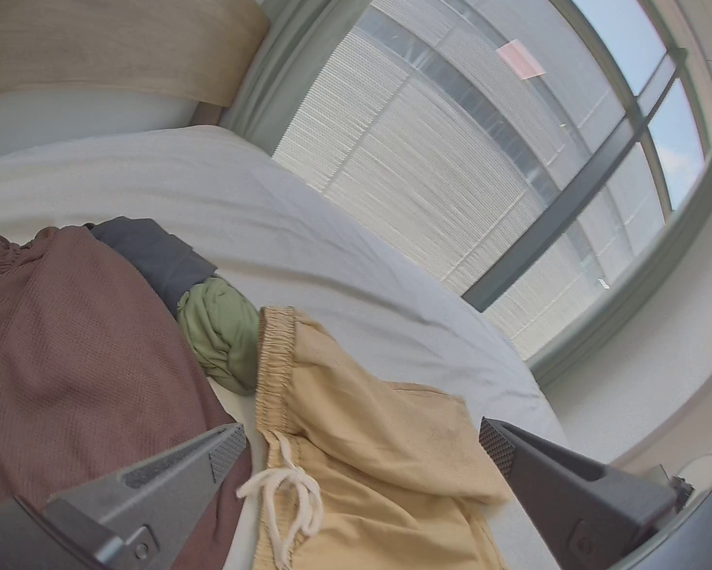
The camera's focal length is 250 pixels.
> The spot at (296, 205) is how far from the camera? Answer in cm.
71.8 centimetres.
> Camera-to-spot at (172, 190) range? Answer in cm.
38.3 centimetres.
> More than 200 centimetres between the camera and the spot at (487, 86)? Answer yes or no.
No.
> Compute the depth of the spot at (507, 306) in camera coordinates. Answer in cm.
139.6 centimetres.
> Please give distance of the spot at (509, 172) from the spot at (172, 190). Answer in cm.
140.6 centimetres.
